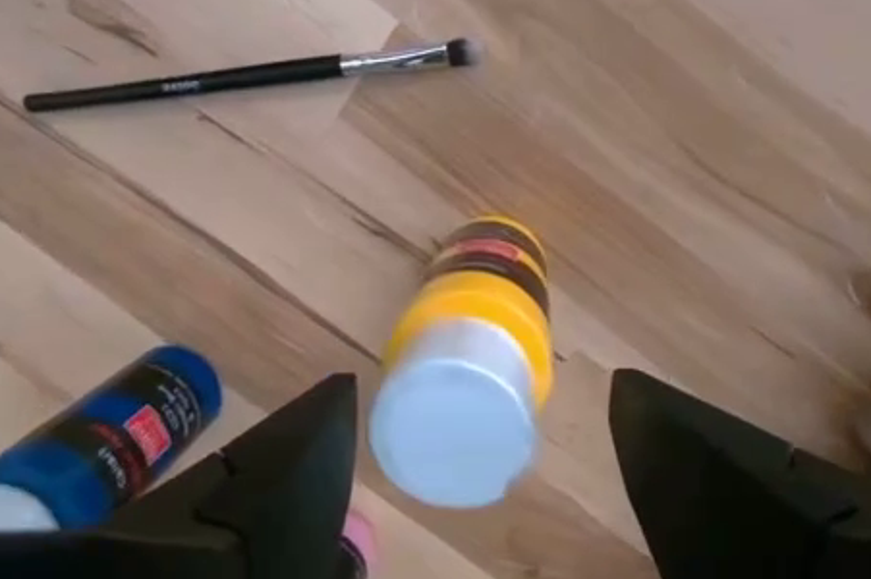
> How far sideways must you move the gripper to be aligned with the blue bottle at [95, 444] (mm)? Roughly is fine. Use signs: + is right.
-99
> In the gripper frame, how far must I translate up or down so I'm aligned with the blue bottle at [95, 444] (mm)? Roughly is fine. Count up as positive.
-40
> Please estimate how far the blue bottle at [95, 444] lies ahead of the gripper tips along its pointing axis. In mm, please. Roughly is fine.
41
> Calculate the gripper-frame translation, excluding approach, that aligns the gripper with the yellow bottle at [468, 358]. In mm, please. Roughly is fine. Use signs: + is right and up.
(-5, 11)
